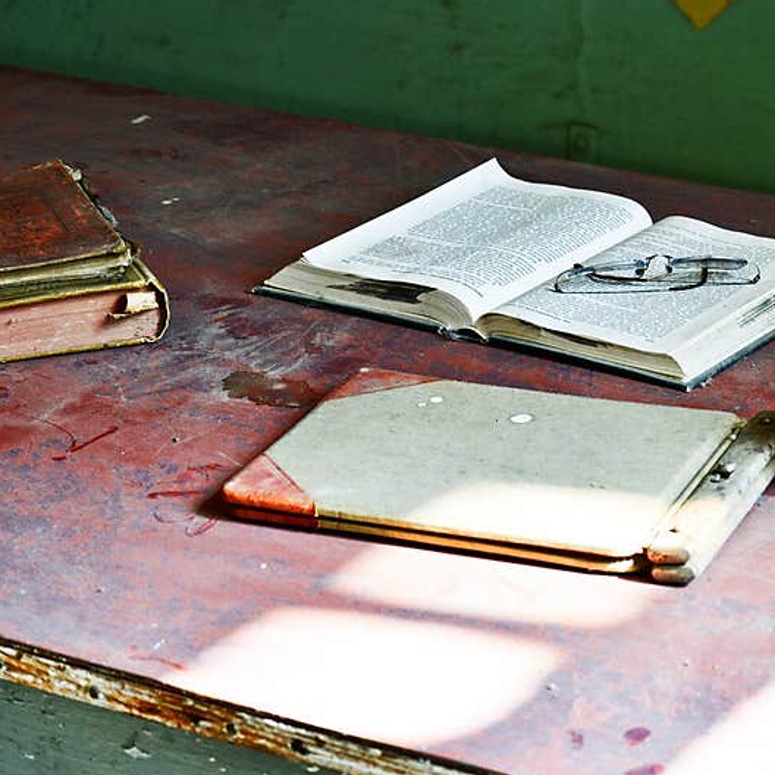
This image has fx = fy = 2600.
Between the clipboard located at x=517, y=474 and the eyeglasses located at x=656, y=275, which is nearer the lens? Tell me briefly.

The clipboard, by the look of it.

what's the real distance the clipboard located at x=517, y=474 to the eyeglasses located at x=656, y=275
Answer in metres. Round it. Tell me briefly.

Best guess: 0.3 m.

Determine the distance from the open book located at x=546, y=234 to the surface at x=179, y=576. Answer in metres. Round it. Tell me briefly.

roughly 0.5 m

